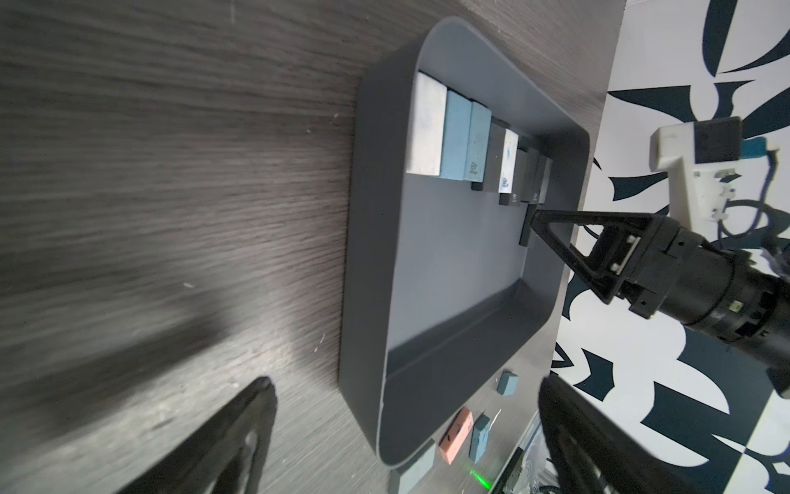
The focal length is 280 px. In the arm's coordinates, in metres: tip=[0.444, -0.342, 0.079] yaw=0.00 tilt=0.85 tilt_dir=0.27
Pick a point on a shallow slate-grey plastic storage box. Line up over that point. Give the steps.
Shallow slate-grey plastic storage box: at (451, 295)
Where the gripper would land: (316, 329)
Gap right in the picture ≈ 0.111 m
Gap up in the picture ≈ -0.024 m (as if seen from straight overhead; perspective puts the point's pixel above the landing spot)
Picture right, in the arm's axes = (cos(yaw), sin(yaw)) = (cos(0.00), sin(0.00)) = (1.000, 0.000)
Picture up, in the arm's axes = (-sin(yaw), cos(yaw)) = (0.000, 1.000)
Move = gap right * picture right + gap up * picture up = 0.111 * (1.000, 0.000) + (-0.024) * (0.000, 1.000) = (0.111, -0.024) m
Target = tip + move = (0.444, -0.342) + (0.111, -0.024) = (0.555, -0.366) m
Length of the move = sqrt(0.111^2 + (-0.024)^2) = 0.114 m
Already lined up (within 0.02 m)? 0.114 >= 0.02, so no
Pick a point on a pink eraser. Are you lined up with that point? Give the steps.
Pink eraser: at (459, 429)
Where the gripper would land: (316, 329)
Gap right in the picture ≈ 0.140 m
Gap up in the picture ≈ -0.172 m
Picture right, in the arm's axes = (cos(yaw), sin(yaw)) = (cos(0.00), sin(0.00)) = (1.000, 0.000)
Picture up, in the arm's axes = (-sin(yaw), cos(yaw)) = (0.000, 1.000)
Move = gap right * picture right + gap up * picture up = 0.140 * (1.000, 0.000) + (-0.172) * (0.000, 1.000) = (0.140, -0.172) m
Target = tip + move = (0.444, -0.342) + (0.140, -0.172) = (0.584, -0.514) m
Length of the move = sqrt(0.140^2 + (-0.172)^2) = 0.222 m
Lined up (within 0.02 m)? 0.222 >= 0.02, so no
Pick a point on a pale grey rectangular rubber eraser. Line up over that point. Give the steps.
Pale grey rectangular rubber eraser: at (404, 477)
Where the gripper would land: (316, 329)
Gap right in the picture ≈ 0.059 m
Gap up in the picture ≈ -0.149 m
Picture right, in the arm's axes = (cos(yaw), sin(yaw)) = (cos(0.00), sin(0.00)) = (1.000, 0.000)
Picture up, in the arm's axes = (-sin(yaw), cos(yaw)) = (0.000, 1.000)
Move = gap right * picture right + gap up * picture up = 0.059 * (1.000, 0.000) + (-0.149) * (0.000, 1.000) = (0.059, -0.149) m
Target = tip + move = (0.444, -0.342) + (0.059, -0.149) = (0.503, -0.491) m
Length of the move = sqrt(0.059^2 + (-0.149)^2) = 0.160 m
Already lined up (within 0.02 m)? 0.160 >= 0.02, so no
